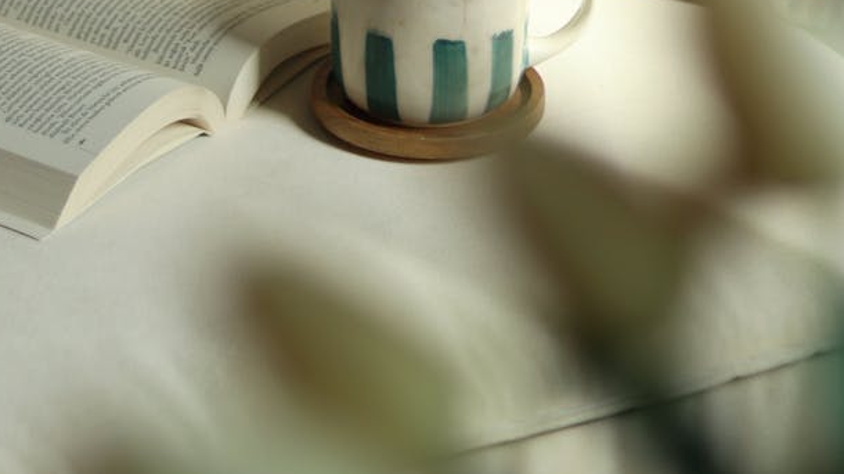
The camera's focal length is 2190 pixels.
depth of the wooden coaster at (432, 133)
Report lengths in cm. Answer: 96.7 cm.
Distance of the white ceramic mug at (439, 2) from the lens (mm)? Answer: 940 mm.
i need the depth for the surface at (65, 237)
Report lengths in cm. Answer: 91.5 cm.
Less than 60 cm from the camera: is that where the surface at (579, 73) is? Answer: Nope.
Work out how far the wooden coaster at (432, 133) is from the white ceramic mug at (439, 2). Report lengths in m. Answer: 0.064 m.
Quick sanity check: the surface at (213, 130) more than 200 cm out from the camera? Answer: Nope.
